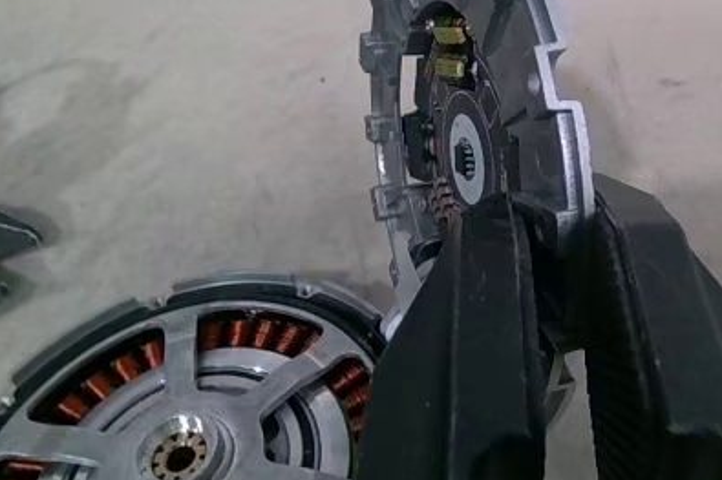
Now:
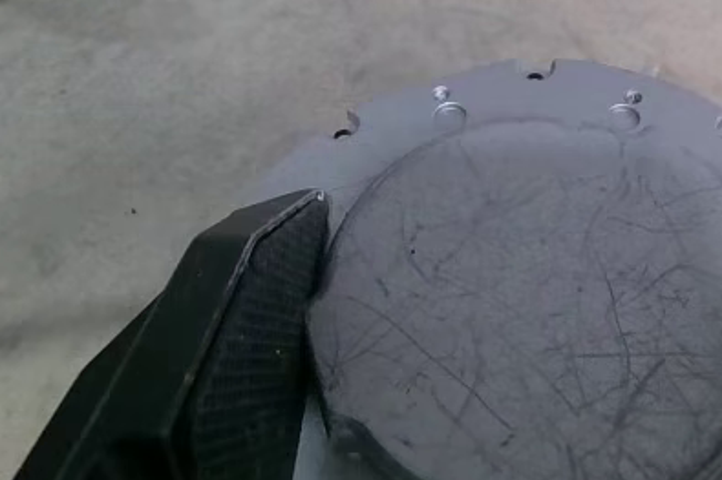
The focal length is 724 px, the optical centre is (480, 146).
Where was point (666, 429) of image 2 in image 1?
out of view
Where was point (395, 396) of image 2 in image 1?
out of view
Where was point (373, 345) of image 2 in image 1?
out of view
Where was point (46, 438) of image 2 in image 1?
on the gripper
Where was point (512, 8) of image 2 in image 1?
hidden
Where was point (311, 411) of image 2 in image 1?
out of view
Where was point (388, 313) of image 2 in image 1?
out of view
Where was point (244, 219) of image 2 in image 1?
on the gripper
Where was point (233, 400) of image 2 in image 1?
on the gripper
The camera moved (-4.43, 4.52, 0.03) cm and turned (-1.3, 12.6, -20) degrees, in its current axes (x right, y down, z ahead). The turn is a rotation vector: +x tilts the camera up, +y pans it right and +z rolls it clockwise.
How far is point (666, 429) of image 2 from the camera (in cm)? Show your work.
Match in image 1: out of view, so can't triangulate
Depth ≈ 8.0 cm
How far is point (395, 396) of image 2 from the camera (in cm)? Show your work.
Match in image 1: out of view, so can't triangulate
Depth ≈ 8.2 cm
